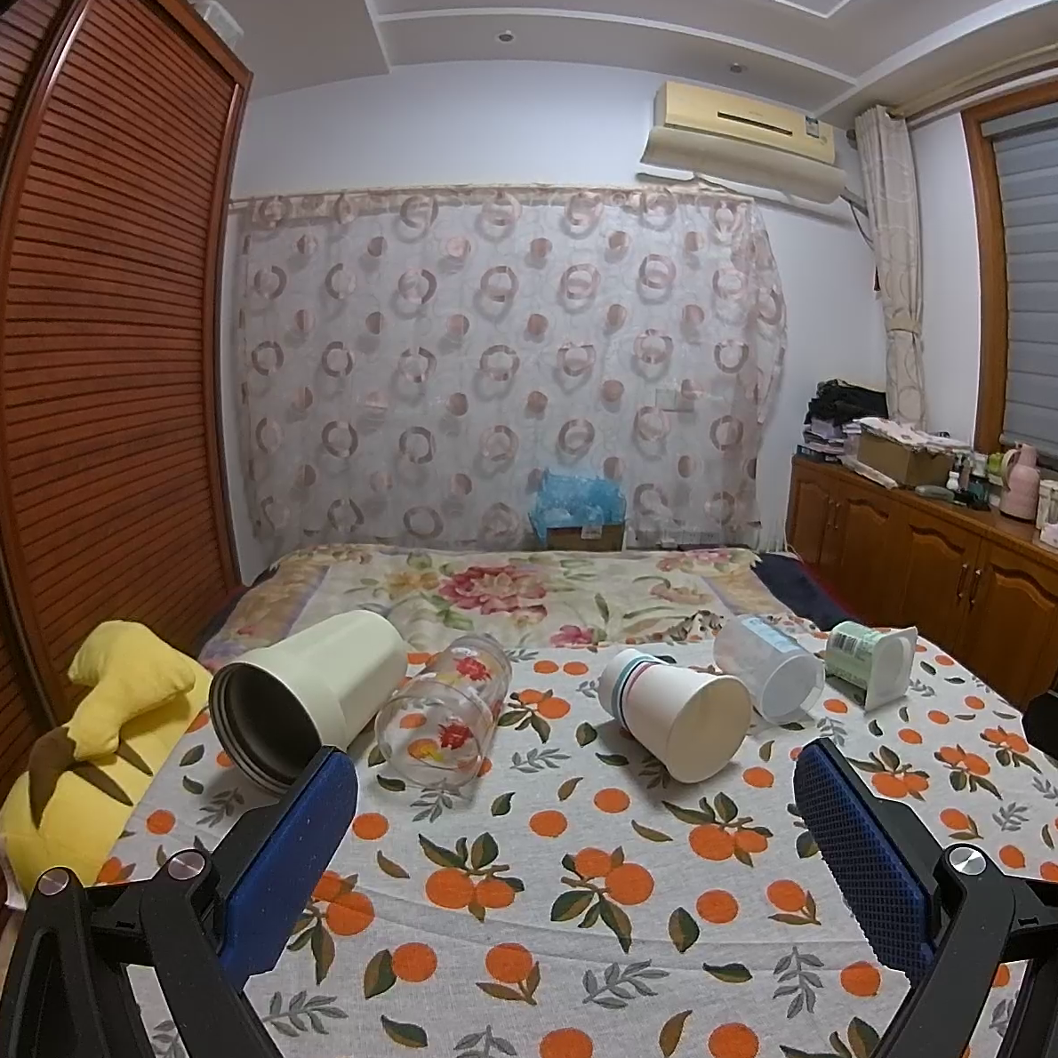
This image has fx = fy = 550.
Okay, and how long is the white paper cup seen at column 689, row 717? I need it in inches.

3.9 in or so.

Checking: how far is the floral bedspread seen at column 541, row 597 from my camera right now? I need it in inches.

Estimated at 51.1 in.

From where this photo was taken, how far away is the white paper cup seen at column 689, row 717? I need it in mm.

The depth is 301 mm.

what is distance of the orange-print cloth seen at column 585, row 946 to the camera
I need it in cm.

The depth is 21.3 cm.

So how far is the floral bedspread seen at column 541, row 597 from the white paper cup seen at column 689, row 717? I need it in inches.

39.8 in

